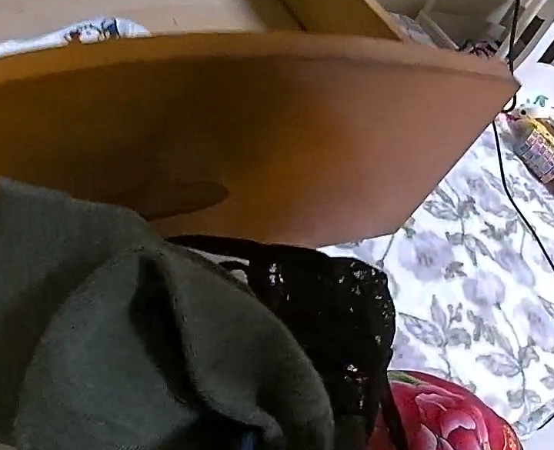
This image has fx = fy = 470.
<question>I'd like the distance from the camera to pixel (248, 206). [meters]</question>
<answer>0.227 meters</answer>
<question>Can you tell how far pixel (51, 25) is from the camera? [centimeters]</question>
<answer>28.7 centimeters</answer>
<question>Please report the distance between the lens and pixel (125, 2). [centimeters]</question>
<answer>32.3 centimeters</answer>
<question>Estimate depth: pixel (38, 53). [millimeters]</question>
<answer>126 millimeters</answer>
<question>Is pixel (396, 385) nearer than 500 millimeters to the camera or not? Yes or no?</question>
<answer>Yes</answer>
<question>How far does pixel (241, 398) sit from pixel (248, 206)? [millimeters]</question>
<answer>133 millimeters</answer>
